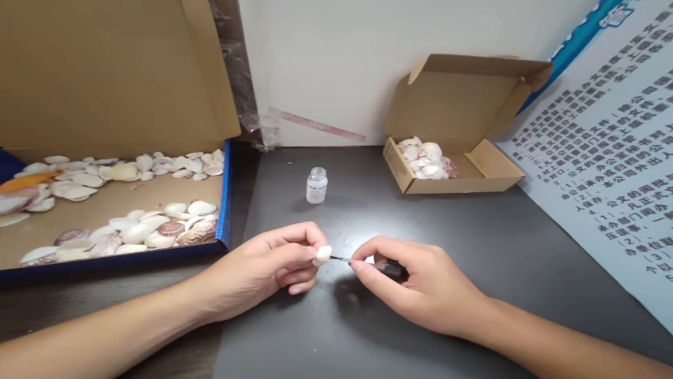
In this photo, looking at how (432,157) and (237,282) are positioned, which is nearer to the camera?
(237,282)

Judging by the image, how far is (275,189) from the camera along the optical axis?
34.1 cm

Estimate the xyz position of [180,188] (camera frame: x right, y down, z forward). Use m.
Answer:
(-0.204, -0.001, 0.323)

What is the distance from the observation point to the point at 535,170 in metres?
0.37

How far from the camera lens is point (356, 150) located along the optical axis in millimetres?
443

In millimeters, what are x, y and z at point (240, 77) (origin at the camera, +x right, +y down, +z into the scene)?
(-114, -176, 297)

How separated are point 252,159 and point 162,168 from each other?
0.387 ft

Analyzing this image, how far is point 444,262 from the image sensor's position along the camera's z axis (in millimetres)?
196

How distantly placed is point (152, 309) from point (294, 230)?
0.389 feet

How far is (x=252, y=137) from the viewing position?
399 millimetres

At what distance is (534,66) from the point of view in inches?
12.15

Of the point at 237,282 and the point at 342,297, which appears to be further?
the point at 342,297

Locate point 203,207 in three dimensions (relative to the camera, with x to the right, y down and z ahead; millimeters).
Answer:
(-160, 29, 297)

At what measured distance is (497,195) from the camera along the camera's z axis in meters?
0.38

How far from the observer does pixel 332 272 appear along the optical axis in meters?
0.25

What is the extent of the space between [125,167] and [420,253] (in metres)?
0.38

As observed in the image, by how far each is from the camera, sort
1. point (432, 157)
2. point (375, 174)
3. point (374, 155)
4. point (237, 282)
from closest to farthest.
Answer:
1. point (237, 282)
2. point (432, 157)
3. point (375, 174)
4. point (374, 155)

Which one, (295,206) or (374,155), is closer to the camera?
(295,206)

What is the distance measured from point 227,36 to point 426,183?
1.086 ft

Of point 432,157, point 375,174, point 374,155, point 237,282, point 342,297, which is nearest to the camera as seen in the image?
point 237,282

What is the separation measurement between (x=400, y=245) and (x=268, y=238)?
0.361ft

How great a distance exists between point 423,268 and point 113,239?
0.998ft

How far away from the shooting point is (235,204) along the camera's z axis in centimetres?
31.5
